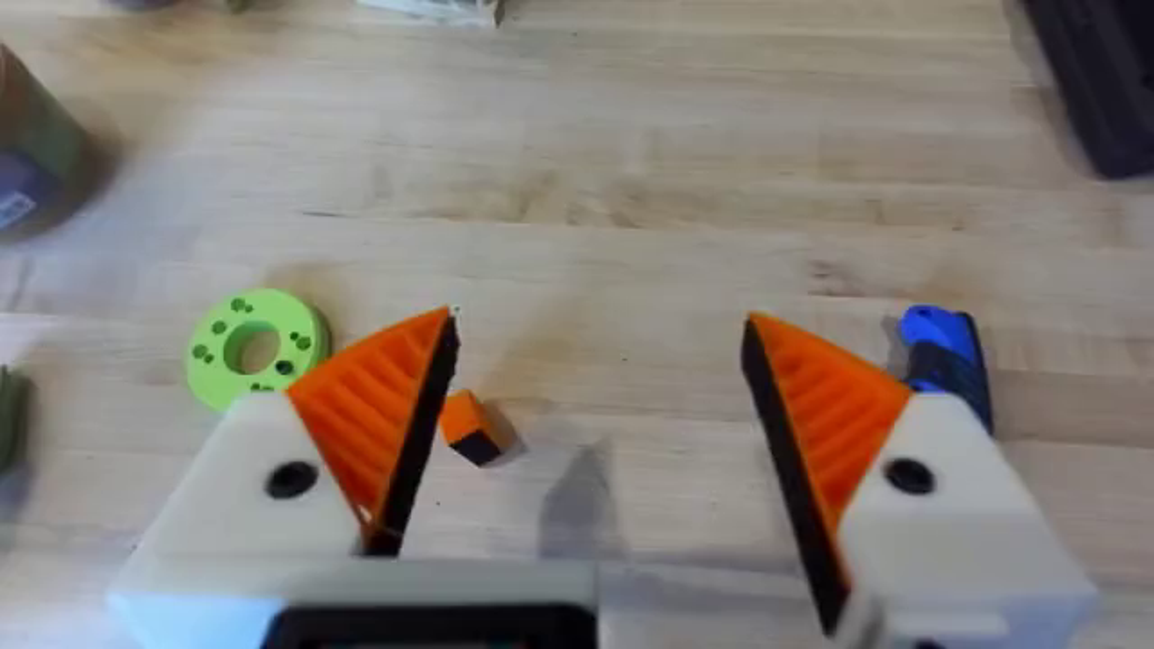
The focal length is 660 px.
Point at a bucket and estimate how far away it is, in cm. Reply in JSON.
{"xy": [45, 143], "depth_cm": 45.8}
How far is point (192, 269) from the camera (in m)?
0.478
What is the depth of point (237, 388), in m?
0.424
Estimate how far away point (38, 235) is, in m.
0.491
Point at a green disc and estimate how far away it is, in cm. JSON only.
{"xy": [258, 312], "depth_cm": 44.2}
